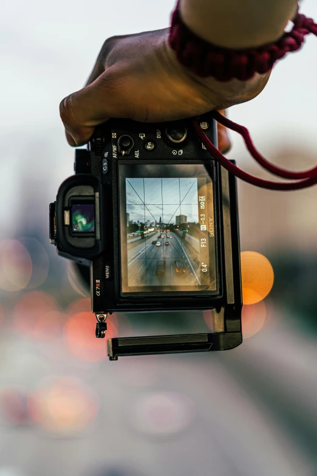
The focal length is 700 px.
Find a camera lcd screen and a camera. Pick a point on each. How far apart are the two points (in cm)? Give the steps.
Camera lcd screen: at (166, 229), depth: about 39.0 cm
Camera: at (153, 230), depth: about 38.9 cm
Difference across the image: about 0.7 cm
Depth difference = 39.0 - 38.9 = 0.1 cm
Distance = sqrt(difference across the image^2 + depth difference^2) = sqrt(0.7^2 + 0.1^2) = 0.7 cm
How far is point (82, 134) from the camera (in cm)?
39.4
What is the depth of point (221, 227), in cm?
40.1
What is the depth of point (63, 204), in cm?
38.2
